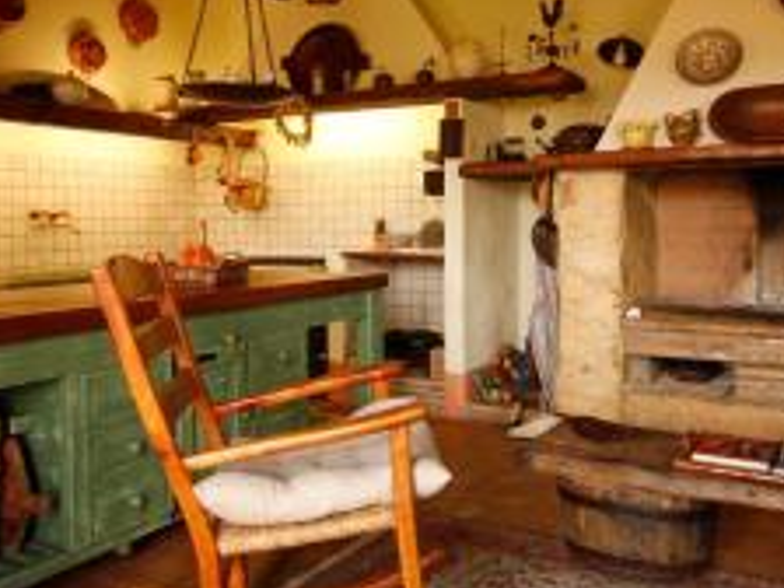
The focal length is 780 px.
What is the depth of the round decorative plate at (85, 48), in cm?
487.7
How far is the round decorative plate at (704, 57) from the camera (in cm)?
372.3
